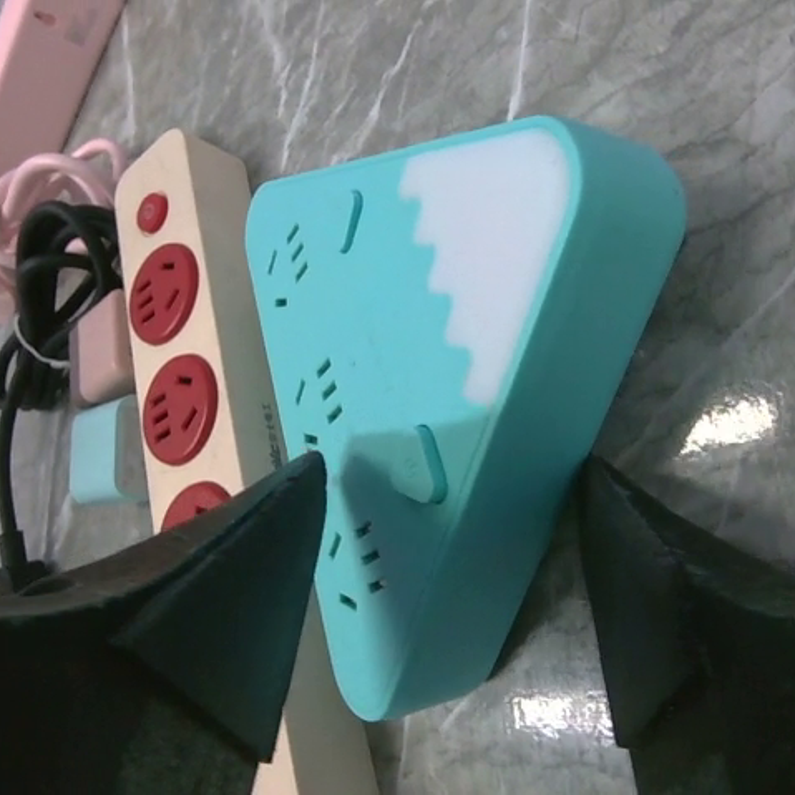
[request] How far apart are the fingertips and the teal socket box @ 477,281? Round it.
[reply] 5 cm
